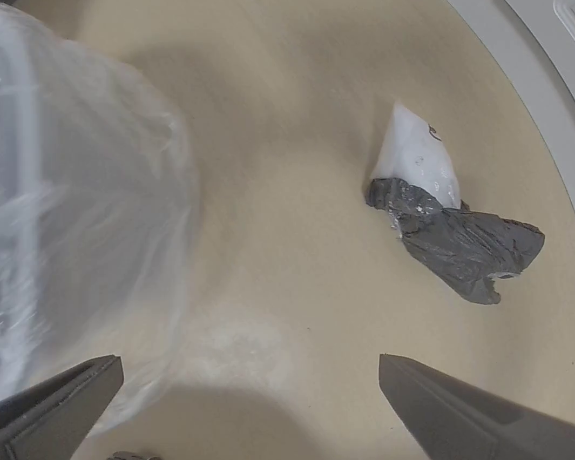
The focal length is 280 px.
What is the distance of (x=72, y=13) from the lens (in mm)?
308

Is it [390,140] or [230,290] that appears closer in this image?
[390,140]

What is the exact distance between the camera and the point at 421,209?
250 millimetres

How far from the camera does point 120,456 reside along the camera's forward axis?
26.1 centimetres

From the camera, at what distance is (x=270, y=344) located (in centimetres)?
30.9

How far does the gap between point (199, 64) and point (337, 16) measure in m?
0.198

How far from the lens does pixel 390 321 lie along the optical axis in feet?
1.028

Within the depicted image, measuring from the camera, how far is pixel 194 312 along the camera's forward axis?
307 millimetres

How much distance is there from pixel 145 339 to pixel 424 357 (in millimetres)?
343

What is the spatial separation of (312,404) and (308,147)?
1.004ft

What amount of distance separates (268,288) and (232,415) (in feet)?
0.563

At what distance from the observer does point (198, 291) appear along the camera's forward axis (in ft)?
1.011

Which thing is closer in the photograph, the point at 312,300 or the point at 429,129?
the point at 429,129

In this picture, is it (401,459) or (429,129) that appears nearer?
(429,129)

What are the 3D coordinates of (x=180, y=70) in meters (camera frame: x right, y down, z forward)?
(-0.135, -0.208, 0.314)

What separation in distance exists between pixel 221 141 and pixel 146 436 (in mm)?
408

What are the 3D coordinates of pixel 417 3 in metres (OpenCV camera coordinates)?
(0.203, -0.327, 0.325)

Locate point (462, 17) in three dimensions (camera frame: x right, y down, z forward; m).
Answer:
(0.275, -0.312, 0.322)

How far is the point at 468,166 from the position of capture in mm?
321

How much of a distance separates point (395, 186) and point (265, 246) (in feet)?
0.493

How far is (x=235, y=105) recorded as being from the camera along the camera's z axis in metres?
0.315
